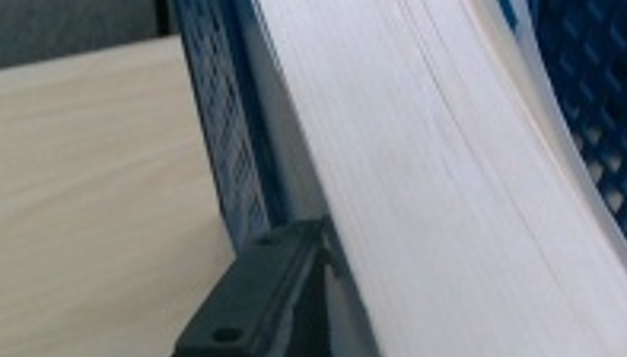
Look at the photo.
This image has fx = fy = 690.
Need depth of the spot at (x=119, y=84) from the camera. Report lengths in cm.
44.8 cm
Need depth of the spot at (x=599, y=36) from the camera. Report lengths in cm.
28.8 cm
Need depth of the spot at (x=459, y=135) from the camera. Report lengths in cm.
10.1 cm
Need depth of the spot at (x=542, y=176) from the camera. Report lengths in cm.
9.4 cm
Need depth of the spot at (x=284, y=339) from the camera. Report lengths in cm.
7.8 cm
